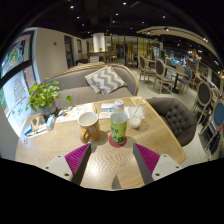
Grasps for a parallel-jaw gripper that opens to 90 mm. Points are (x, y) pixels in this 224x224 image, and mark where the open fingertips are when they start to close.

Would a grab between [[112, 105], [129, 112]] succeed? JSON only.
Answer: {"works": true}

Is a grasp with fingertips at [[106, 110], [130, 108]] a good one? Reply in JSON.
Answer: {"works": true}

